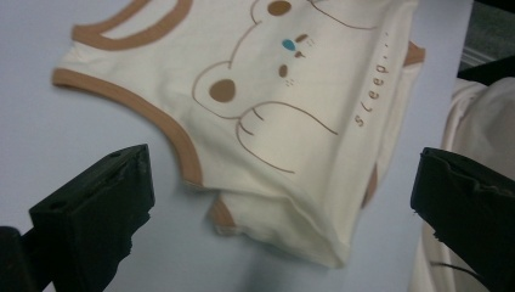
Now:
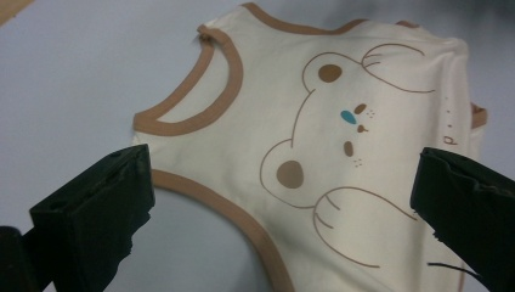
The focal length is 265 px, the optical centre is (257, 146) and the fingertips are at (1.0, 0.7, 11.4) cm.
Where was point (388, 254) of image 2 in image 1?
[304, 162]
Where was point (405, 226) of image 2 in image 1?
[325, 139]
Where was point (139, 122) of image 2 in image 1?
[78, 33]
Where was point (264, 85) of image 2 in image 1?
[211, 14]
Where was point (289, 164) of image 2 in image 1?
[224, 82]
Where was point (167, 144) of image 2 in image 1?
[106, 57]
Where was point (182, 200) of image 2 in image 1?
[111, 104]
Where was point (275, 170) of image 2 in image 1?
[208, 86]
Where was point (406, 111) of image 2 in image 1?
[345, 43]
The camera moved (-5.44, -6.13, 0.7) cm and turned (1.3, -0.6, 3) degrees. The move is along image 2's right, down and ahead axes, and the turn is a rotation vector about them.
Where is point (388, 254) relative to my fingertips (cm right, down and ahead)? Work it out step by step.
Match in image 1: (304, 162)
Lens distortion: small
Corrected for the turn = (304, 162) rotated by (-1.3, 0.6, -3) degrees = (308, 166)
Disparity in y = 166 - 254 = -88 px
Pixels from centre = 166 - 146 = 20 px
Depth = (focal length * move down - pixels from centre * move ahead) / disparity = (265 * (-6.13) - 20 * 0.7) / (-88) = (-1624.45 - 14) / (-88) = -1638.45 / (-88) = 18.6 cm
Right of the camera: about 9.2 cm
Down from the camera: about 7.7 cm
From the fingertips = (right, down, depth) - fingertips = (9.2, 7.7, 18.6) - (1.0, 0.7, 11.4) = (8.2, 7.0, 7.2) cm
Would closing now pinch that exact spot? no
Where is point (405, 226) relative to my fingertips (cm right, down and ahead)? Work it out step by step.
Match in image 1: (325, 139)
Lens distortion: small
Corrected for the turn = (325, 139) rotated by (-1.3, 0.6, -3) degrees = (328, 141)
Disparity in y = 141 - 226 = -85 px
Pixels from centre = 141 - 146 = -5 px
Depth = (focal length * move down - pixels from centre * move ahead) / disparity = (265 * (-6.13) - (-5) * 0.7) / (-85) = (-1624.45 - (-3.5)) / (-85) = -1620.95 / (-85) = 19.1 cm
Right of the camera = (x - centre x) * depth / focal length = (405 - 257) * 19.1 / 265 = 10.7 cm
Down from the camera = (y - centre y) * depth / focal length = (226 - 146) * 19.1 / 265 = 5.8 cm
From the fingertips = (right, down, depth) - fingertips = (10.7, 5.8, 19.1) - (1.0, 0.7, 11.4) = (9.7, 5.1, 7.7) cm
Would closing now pinch that exact spot? no
